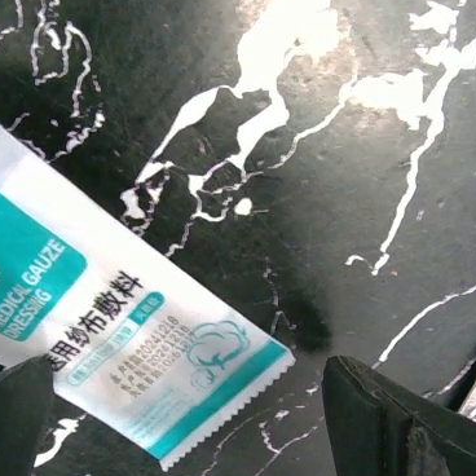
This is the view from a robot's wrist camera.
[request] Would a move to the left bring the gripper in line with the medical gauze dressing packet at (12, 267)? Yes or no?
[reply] yes
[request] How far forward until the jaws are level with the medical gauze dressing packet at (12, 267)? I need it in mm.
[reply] 10 millimeters forward.
